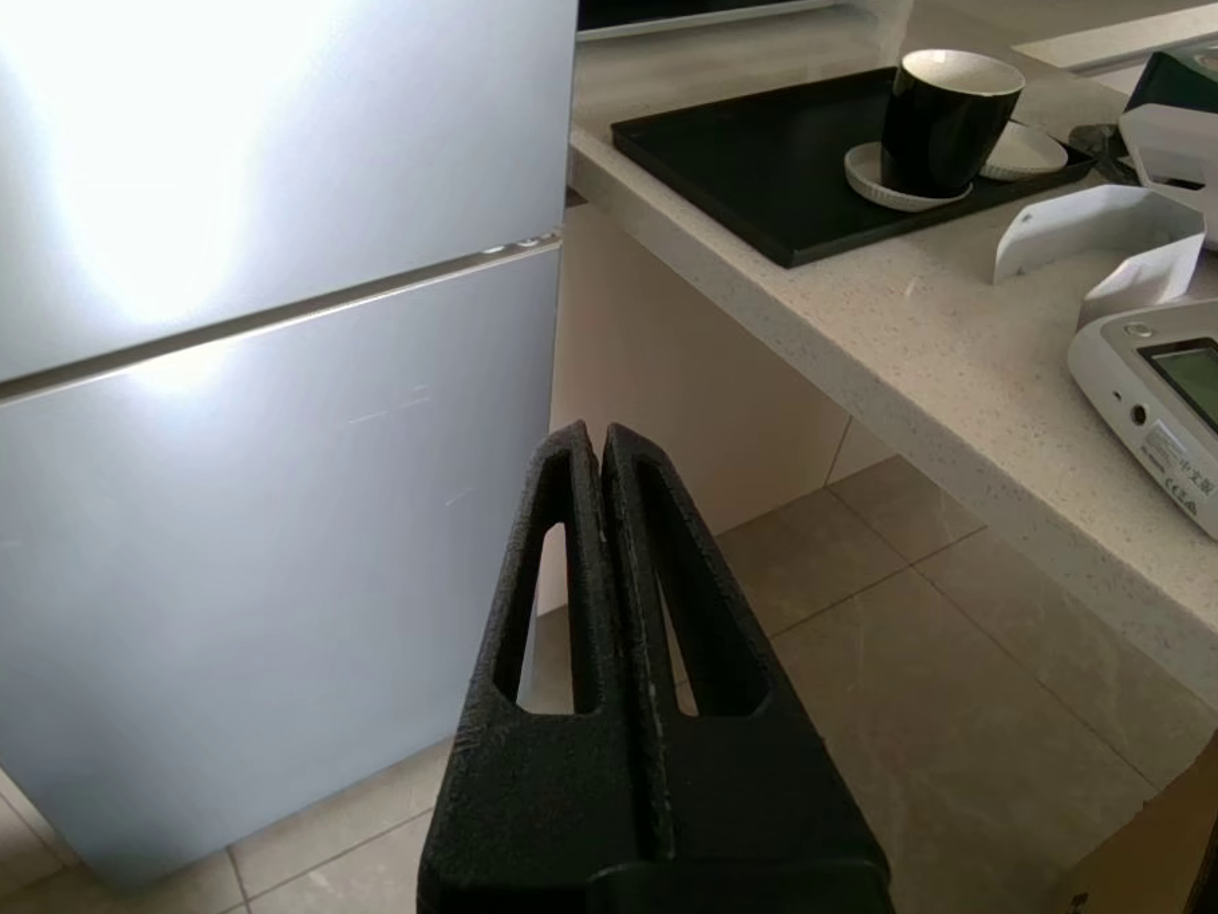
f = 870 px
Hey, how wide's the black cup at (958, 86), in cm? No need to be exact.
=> I'd estimate 8 centimeters.
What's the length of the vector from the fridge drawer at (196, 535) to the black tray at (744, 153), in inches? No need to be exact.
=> Approximately 23 inches.
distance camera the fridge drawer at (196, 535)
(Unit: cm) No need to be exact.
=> That's 76 centimeters.
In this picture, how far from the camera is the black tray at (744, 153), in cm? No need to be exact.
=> 75 centimeters from the camera.
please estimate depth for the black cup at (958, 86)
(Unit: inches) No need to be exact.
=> 26 inches from the camera.
